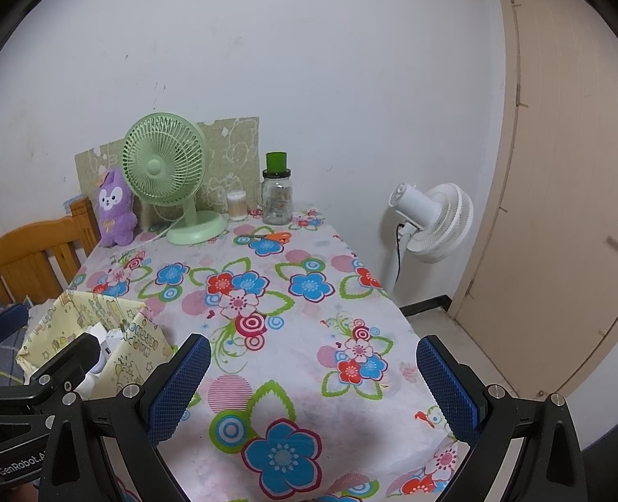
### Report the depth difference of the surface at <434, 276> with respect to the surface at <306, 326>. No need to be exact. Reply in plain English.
The gap is 88 centimeters.

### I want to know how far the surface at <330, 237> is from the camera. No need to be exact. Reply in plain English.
62 centimeters or so.

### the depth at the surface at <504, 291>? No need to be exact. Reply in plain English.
Somewhere near 97 centimeters.

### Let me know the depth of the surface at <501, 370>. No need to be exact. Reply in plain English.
It's about 97 centimeters away.

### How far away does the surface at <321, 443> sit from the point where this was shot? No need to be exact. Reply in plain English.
It's roughly 22 centimeters from the lens.

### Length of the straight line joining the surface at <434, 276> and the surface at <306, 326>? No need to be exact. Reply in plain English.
It comes to 112 centimeters.

